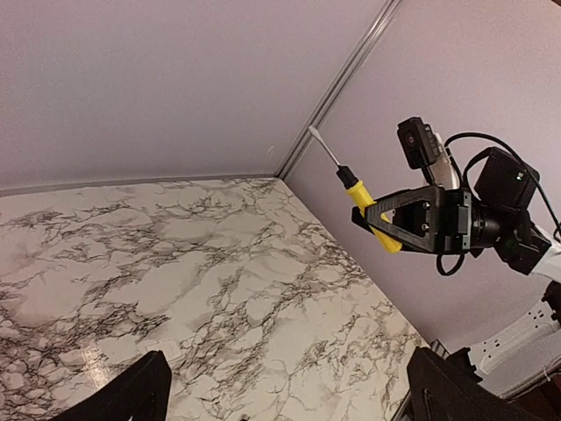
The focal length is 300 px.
Q: In which lateral direction, left or right, does the screwdriver at 355,188 sit relative to the gripper?
A: Right.
Q: if the hand moves 4 inches straight ahead, does it still fall short of the screwdriver at 355,188
A: Yes.
